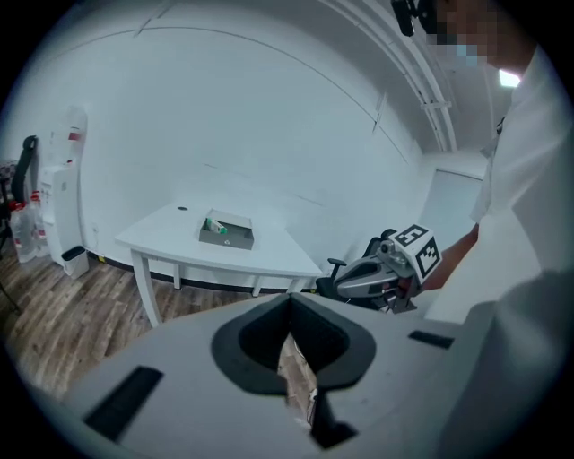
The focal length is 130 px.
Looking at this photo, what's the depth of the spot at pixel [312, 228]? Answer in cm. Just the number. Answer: 122.5
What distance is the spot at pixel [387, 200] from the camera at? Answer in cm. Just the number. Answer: 146.6
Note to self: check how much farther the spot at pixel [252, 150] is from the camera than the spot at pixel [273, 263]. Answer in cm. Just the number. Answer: 26.2
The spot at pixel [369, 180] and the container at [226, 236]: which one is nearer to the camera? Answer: container at [226, 236]
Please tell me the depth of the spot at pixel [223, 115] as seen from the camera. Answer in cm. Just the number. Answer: 69.0
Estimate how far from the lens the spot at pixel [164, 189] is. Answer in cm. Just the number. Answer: 72.1
